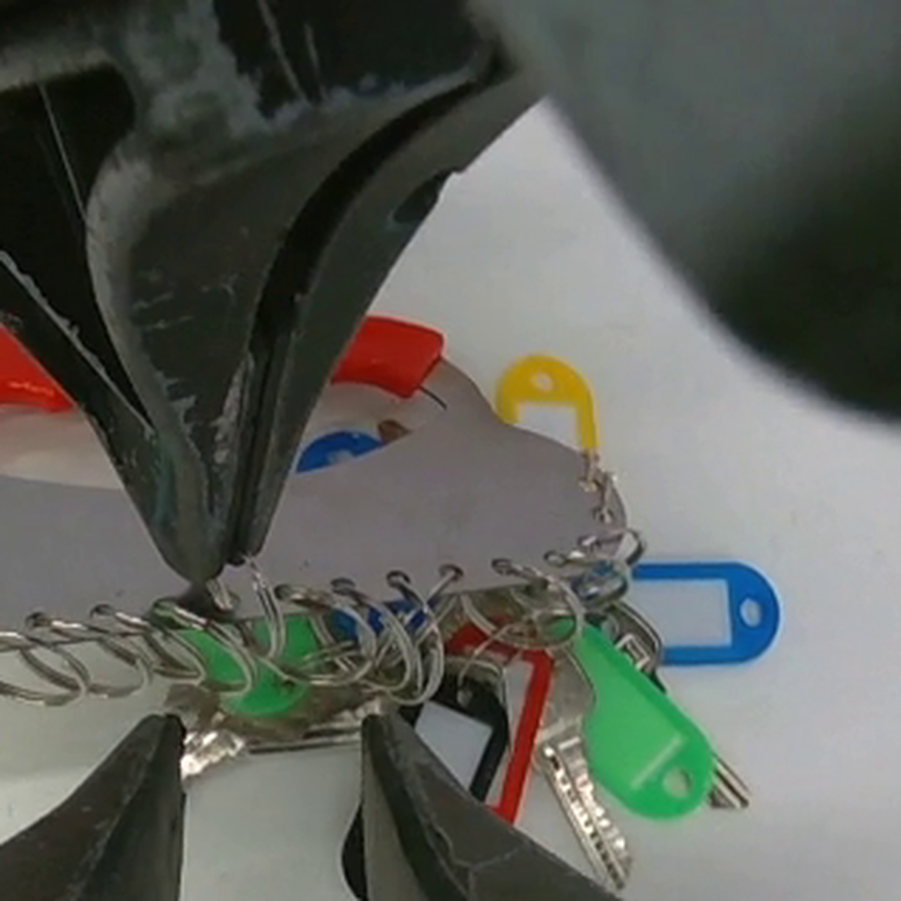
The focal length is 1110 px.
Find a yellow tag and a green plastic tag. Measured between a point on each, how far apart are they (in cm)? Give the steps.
Yellow tag: at (543, 394), depth ≈ 24.5 cm
Green plastic tag: at (648, 752), depth ≈ 22.5 cm
Gap across the image ≈ 7.9 cm
Depth gap = 24.5 − 22.5 = 2.0 cm
Total distance = √(gap across the image² + depth gap²) = √(7.9² + 2.0²) = 8.1 cm
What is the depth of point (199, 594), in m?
0.176
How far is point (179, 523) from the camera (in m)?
0.152
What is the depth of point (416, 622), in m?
0.187
